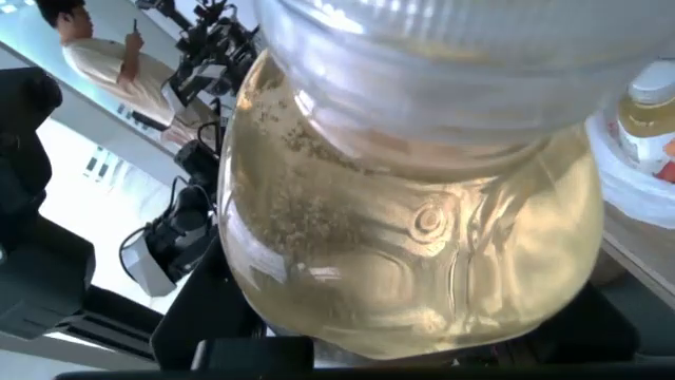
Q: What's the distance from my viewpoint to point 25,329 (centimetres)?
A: 27.0
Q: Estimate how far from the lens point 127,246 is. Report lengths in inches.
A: 26.6
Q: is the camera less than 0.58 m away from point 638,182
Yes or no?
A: Yes
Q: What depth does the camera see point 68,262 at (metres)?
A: 0.263
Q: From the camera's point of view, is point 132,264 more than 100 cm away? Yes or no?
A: No
